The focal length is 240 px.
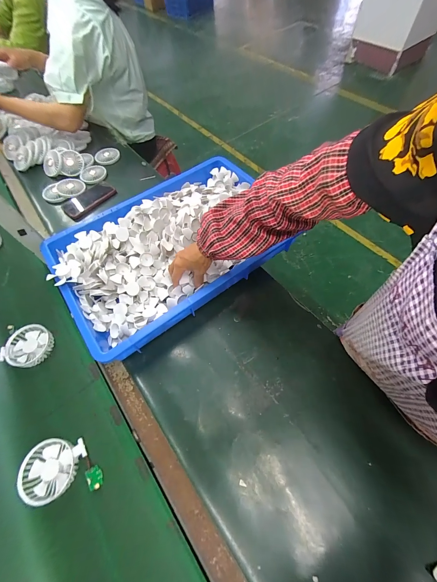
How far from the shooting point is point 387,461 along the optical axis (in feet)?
1.357

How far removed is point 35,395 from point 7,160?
0.847 meters

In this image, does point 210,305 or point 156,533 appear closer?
point 156,533

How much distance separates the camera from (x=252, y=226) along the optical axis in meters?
0.408

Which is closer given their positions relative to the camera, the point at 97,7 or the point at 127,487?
the point at 127,487

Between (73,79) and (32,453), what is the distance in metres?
1.028

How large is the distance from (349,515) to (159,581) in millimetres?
299

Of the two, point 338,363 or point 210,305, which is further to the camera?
point 210,305

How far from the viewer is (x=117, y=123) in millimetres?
989

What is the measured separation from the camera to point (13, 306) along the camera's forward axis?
1.890 ft

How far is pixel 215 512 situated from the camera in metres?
0.383

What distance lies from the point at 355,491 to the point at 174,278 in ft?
1.590

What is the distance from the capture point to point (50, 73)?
2.493 feet

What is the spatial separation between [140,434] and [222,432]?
150mm

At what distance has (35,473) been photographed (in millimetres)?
412

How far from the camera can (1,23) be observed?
3.987 feet

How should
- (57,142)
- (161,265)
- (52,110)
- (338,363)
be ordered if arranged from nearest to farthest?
(338,363) → (161,265) → (52,110) → (57,142)

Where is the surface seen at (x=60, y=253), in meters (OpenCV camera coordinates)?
(-0.373, -0.090, 0.577)

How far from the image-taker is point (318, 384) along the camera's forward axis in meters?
0.478

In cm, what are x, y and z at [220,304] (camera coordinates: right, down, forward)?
(0.5, 3.1, 58.1)

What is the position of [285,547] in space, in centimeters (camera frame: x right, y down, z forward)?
(10.0, 38.4, 36.6)

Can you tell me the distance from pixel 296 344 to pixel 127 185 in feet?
2.405

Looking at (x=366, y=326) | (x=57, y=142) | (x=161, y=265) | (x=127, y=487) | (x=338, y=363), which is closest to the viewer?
(x=366, y=326)
